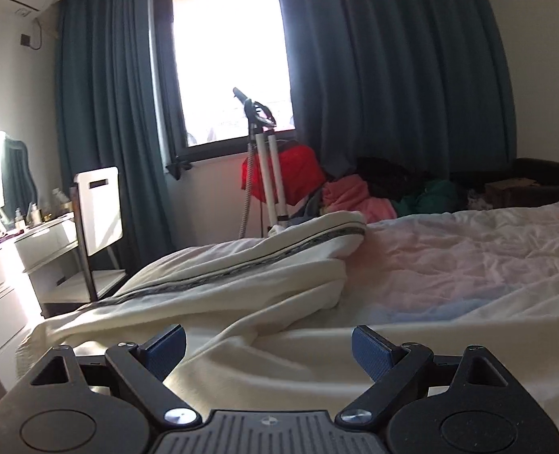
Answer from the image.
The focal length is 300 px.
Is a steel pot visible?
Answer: no
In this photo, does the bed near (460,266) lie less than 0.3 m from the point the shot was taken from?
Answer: no
